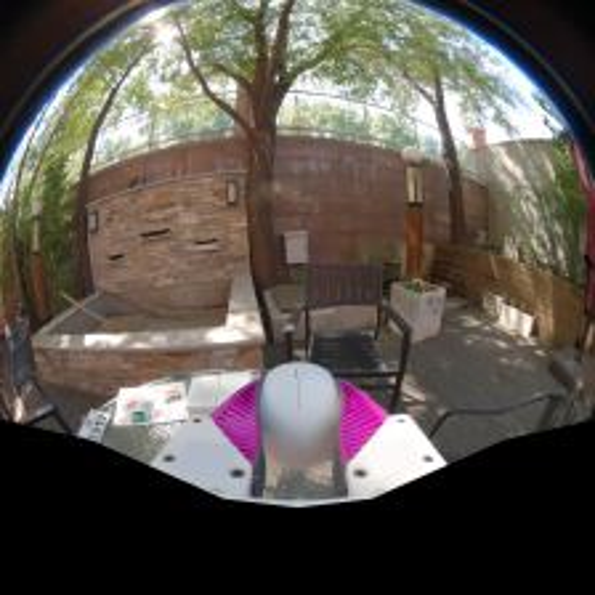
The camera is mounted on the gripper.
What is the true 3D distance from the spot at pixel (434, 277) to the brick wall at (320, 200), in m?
2.493 m
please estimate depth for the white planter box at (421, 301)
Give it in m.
1.927 m
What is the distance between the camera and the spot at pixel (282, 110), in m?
2.662 m
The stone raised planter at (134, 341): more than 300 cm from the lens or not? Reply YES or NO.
NO
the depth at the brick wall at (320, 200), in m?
3.233 m
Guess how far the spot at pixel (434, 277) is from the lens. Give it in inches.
147.9 in
